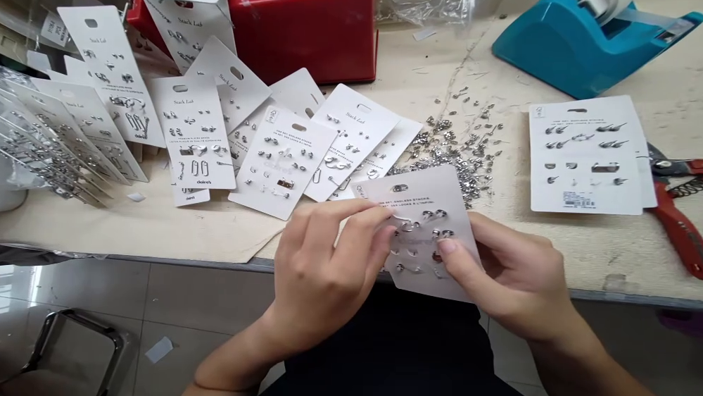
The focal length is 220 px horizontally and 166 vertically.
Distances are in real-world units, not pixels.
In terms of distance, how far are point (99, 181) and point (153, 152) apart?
87 millimetres

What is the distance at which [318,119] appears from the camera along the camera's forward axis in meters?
0.217

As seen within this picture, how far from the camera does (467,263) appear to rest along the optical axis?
132 mm

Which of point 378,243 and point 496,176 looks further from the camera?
point 496,176

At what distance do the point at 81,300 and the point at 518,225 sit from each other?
207.8 centimetres

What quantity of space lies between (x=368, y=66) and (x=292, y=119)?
0.128m

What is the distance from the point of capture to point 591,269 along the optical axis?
0.213 metres

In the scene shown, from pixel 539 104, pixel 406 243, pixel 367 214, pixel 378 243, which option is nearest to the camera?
pixel 367 214

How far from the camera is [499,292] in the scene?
12.4 centimetres

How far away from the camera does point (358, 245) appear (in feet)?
0.387

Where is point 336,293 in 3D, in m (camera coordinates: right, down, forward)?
(-0.008, 0.069, 0.116)

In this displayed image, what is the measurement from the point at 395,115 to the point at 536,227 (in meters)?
0.194

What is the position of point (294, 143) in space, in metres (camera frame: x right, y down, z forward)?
(-0.056, -0.069, 0.218)

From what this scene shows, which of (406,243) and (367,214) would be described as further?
(406,243)

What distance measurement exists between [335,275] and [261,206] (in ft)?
0.518

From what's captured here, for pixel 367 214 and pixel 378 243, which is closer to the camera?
pixel 367 214

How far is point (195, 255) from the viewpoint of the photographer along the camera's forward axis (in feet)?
0.813

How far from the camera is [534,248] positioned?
0.123m

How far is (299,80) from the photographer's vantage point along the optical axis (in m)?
0.225

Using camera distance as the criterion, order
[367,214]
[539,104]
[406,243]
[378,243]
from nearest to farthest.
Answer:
[367,214], [378,243], [406,243], [539,104]

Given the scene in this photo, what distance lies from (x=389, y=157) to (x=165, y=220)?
0.286m

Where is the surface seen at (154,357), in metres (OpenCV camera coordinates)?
(-1.044, 1.121, 1.010)

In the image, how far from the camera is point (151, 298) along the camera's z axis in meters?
1.056
